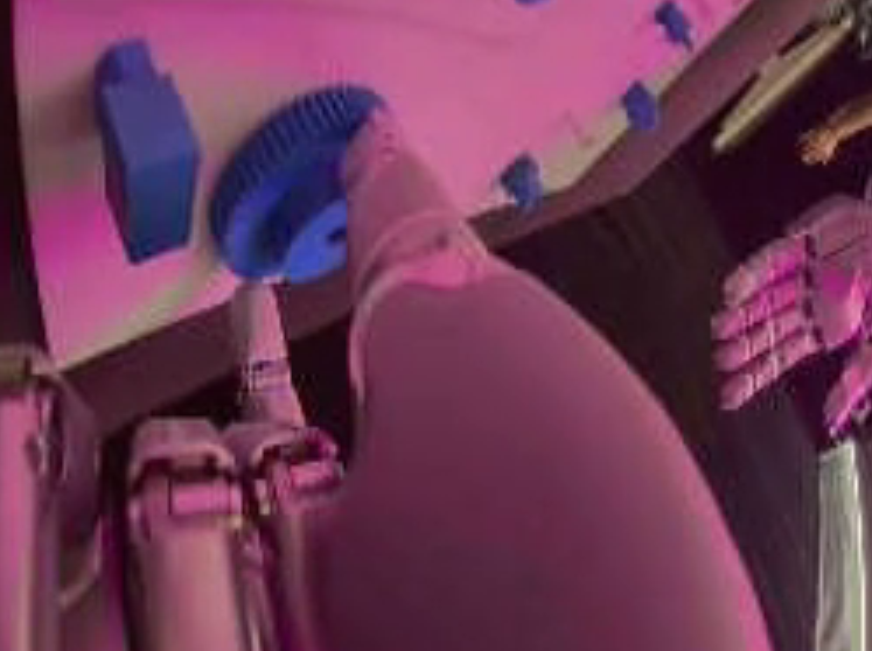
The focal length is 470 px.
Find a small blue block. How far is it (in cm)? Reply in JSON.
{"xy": [145, 145], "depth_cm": 6.1}
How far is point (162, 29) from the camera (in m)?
0.07
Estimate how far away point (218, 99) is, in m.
0.09
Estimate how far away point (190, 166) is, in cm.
6.6
